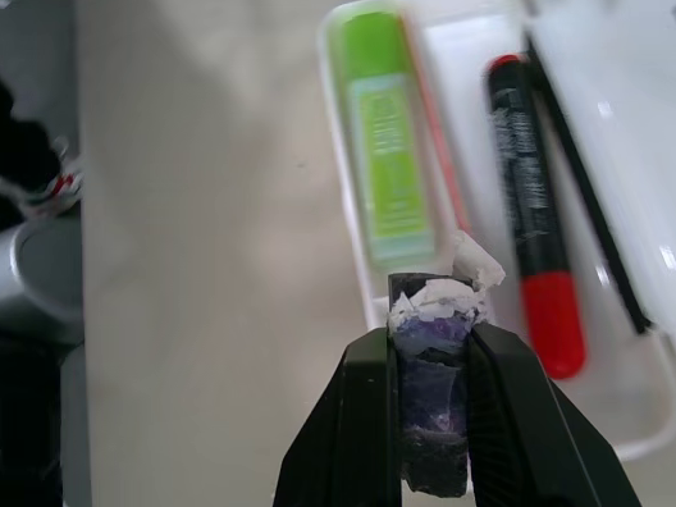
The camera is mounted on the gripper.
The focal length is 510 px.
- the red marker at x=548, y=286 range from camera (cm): 17
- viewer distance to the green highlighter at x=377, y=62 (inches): 8
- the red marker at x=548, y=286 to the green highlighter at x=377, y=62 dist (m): 0.12
